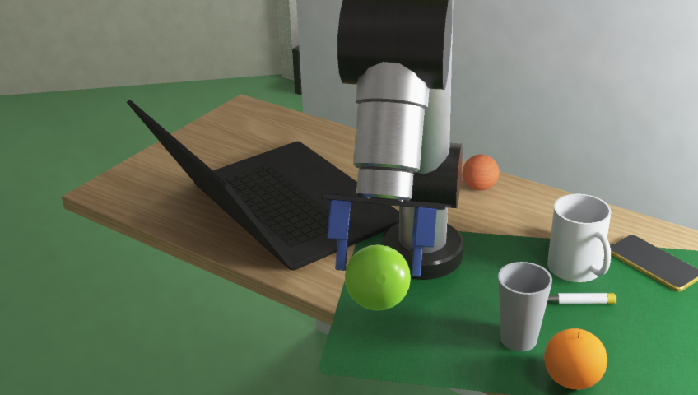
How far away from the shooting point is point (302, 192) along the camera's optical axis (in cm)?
160.9

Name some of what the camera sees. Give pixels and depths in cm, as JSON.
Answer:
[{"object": "mug", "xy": [578, 239], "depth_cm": 134.4}, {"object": "laptop", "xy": [281, 197], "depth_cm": 159.5}]

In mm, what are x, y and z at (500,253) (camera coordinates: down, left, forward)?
(94, -252, 1455)

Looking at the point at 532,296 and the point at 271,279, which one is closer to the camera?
the point at 532,296

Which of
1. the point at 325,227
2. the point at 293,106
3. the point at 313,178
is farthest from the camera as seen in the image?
the point at 293,106

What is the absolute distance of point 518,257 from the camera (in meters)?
1.446

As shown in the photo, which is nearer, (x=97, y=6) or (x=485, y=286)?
(x=485, y=286)

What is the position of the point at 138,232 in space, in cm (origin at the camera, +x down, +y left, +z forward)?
(6.2, 37.1, 154.9)

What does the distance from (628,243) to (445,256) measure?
12.49 inches

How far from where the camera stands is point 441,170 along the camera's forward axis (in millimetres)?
1314

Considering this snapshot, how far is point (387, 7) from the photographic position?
90.1 cm

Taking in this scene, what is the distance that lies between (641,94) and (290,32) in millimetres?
2516

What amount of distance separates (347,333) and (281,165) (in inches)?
19.45

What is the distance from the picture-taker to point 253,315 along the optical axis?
8.862 ft

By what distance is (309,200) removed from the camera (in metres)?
1.585

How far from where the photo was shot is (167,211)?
159.2 centimetres

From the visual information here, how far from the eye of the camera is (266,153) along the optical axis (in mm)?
1737

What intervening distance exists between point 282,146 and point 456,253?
50.5cm
